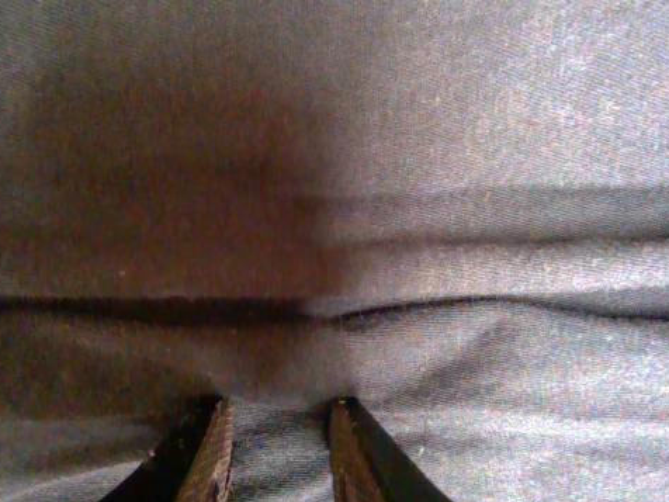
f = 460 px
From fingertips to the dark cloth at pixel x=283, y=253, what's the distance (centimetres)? I'd put it at 3.5cm.
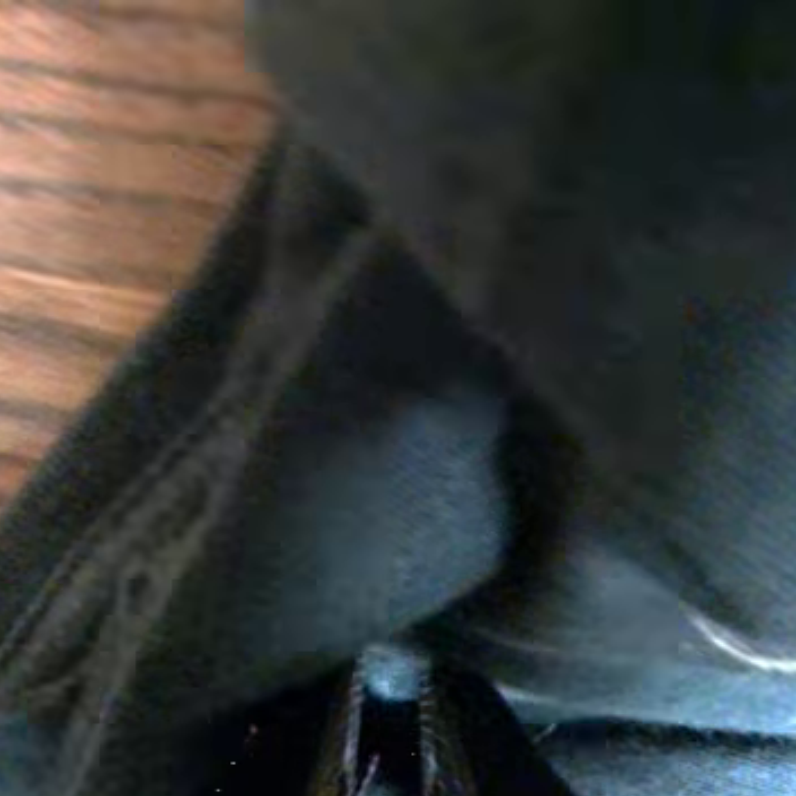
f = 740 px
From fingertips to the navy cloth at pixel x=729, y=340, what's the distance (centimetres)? I'd put it at 5.8cm.
